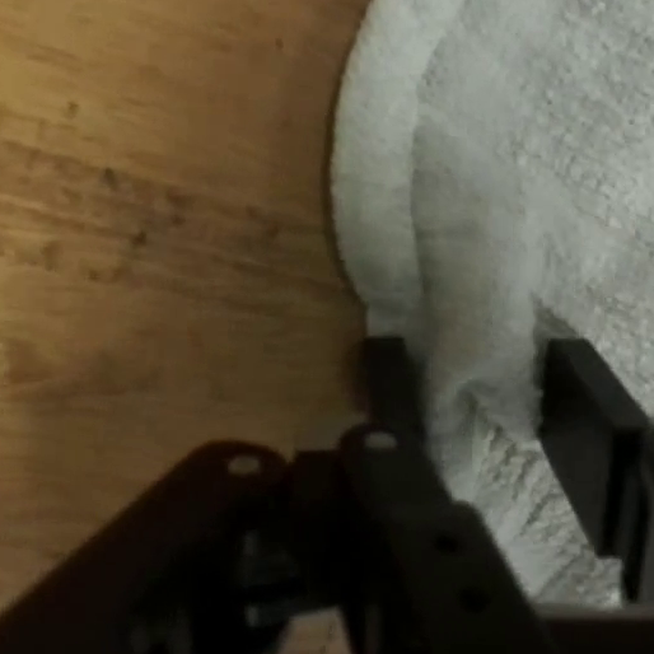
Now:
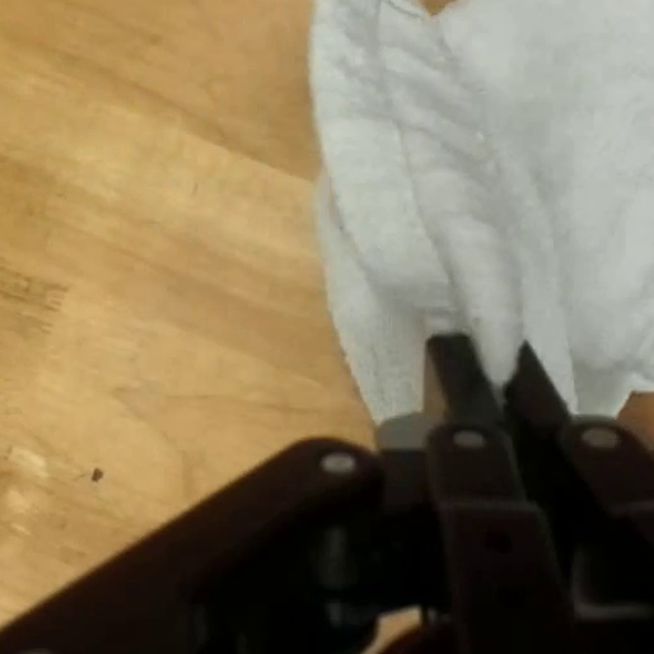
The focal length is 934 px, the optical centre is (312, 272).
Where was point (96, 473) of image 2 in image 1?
hidden
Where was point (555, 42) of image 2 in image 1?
out of view
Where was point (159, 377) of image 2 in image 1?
hidden
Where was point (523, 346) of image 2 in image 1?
on the gripper
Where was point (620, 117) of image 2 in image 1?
out of view
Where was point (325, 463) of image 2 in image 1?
on the gripper
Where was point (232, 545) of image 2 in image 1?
on the gripper
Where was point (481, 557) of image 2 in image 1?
on the gripper
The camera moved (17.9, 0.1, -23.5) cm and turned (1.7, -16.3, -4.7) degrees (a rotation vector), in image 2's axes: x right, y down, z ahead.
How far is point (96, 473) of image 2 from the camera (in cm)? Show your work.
In image 1: hidden, so can't triangulate
Depth ≈ 40.4 cm
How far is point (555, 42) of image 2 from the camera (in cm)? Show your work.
In image 1: out of view, so can't triangulate
Depth ≈ 36.2 cm
